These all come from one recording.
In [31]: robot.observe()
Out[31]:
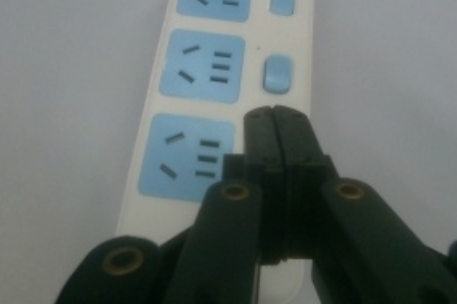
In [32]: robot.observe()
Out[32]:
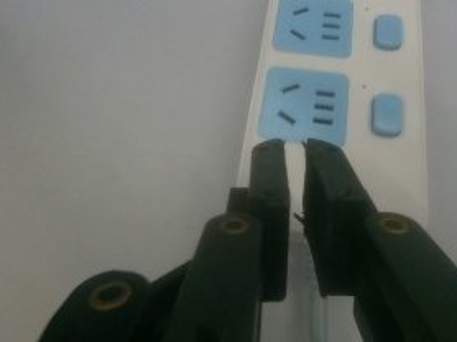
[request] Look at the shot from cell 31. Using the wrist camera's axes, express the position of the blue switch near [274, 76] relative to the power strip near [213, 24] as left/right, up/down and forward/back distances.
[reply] right: 2.8 cm, down: 2.5 cm, back: 1.0 cm
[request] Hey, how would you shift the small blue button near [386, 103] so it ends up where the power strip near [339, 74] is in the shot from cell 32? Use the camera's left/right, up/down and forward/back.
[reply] left: 1.8 cm, up: 1.3 cm, forward: 0.7 cm
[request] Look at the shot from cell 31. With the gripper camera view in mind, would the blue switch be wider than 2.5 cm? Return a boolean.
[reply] false
